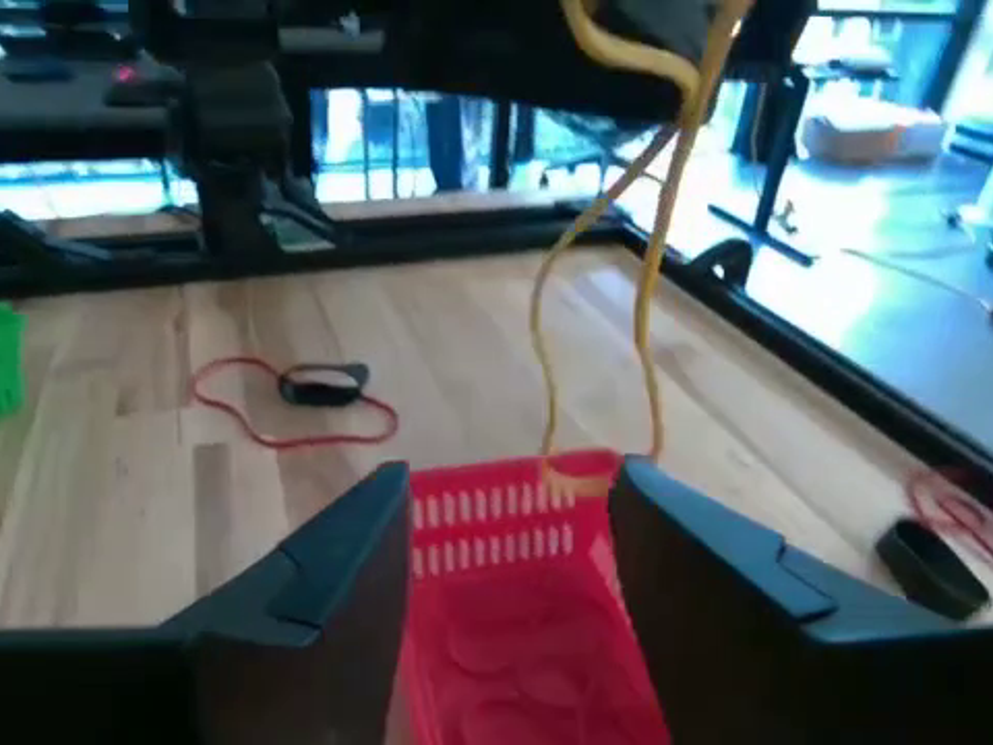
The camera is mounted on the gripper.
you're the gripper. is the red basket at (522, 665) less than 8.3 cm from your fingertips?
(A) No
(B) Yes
(A) No
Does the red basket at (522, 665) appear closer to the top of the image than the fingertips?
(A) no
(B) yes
(A) no
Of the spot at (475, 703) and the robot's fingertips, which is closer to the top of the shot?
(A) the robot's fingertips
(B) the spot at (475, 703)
(A) the robot's fingertips
